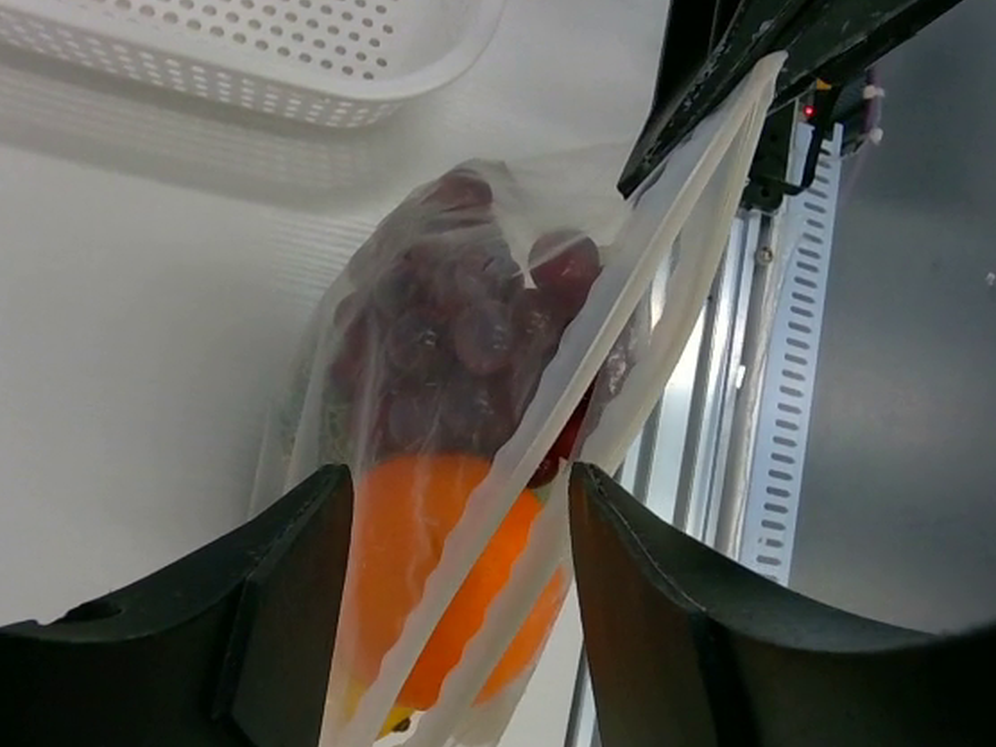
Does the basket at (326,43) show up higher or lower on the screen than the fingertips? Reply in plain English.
In the frame, the basket at (326,43) appears higher than the fingertips.
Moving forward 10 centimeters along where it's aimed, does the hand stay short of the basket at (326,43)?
yes
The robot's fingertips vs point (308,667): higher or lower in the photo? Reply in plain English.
The robot's fingertips are higher in the photo.
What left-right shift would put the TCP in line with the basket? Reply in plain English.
For the basket: 7.5 centimeters to the left.
